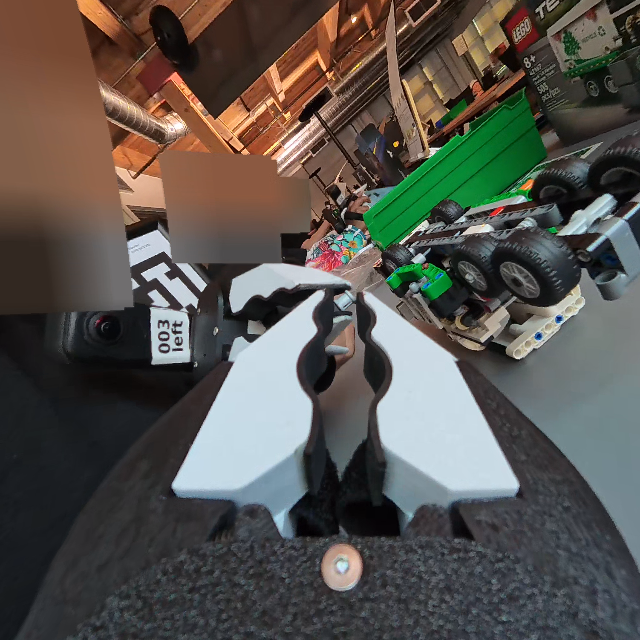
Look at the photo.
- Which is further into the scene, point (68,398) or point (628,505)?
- Point (68,398) is further.
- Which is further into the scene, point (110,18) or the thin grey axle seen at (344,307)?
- Point (110,18) is further.
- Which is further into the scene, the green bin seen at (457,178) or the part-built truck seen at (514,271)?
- The green bin is further.
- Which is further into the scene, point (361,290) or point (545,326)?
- Point (361,290) is further.
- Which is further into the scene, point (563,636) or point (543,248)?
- Point (543,248) is further.
